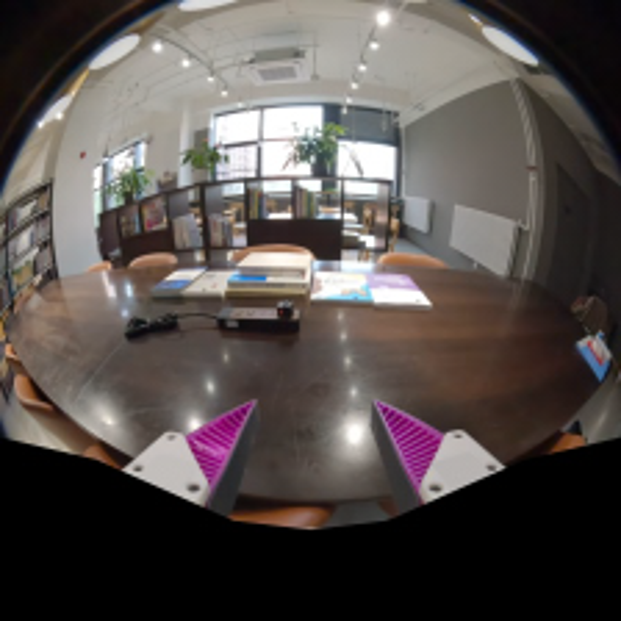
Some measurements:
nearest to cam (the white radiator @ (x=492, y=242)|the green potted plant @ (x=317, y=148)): the green potted plant
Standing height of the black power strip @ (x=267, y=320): 3.1 cm
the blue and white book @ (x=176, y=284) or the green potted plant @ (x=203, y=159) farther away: the green potted plant
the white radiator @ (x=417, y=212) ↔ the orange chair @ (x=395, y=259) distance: 452.9 cm
